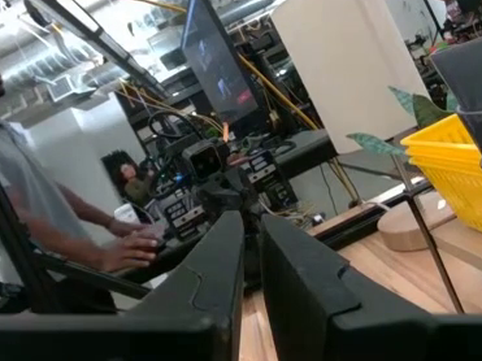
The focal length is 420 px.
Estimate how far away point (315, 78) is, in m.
0.623
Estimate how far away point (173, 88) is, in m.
5.084
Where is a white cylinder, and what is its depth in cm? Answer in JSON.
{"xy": [335, 22], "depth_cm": 57.7}
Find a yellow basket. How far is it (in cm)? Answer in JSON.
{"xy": [442, 149], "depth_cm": 24.6}
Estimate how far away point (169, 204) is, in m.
0.605
